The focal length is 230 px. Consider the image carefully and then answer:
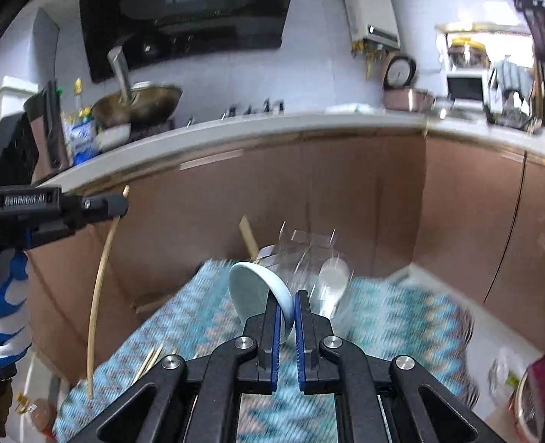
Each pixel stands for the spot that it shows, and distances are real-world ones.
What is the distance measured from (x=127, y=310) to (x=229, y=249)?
1.162 ft

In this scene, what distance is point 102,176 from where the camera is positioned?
0.416 metres

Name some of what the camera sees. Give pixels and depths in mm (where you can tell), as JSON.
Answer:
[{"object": "chopstick", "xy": [99, 292]}, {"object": "blue zigzag cloth", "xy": [396, 319], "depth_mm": 336}, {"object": "white spoon", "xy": [333, 282], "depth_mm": 294}, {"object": "pale blue ceramic spoon", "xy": [258, 295]}, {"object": "clear utensil holder", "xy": [304, 265]}]

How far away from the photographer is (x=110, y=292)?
0.501 metres

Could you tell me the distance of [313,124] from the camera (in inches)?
22.51

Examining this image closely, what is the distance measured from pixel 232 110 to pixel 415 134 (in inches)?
27.66

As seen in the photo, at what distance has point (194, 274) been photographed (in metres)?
0.593

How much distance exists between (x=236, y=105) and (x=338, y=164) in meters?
0.631

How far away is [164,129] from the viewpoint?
2.314ft

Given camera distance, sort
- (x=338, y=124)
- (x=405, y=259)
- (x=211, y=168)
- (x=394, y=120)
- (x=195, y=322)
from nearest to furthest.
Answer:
(x=195, y=322) < (x=211, y=168) < (x=338, y=124) < (x=394, y=120) < (x=405, y=259)

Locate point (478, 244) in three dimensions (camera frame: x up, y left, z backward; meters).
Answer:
(-0.075, -0.797, -0.648)

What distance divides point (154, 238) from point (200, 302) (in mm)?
196

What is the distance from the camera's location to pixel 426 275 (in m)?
0.948

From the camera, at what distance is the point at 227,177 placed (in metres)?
0.544

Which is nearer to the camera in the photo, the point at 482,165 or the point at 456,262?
the point at 482,165

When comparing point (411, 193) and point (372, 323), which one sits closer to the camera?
point (372, 323)

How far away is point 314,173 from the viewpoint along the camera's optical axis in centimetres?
63.3

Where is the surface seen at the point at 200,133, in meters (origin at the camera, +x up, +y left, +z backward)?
(0.195, 0.160, -0.477)
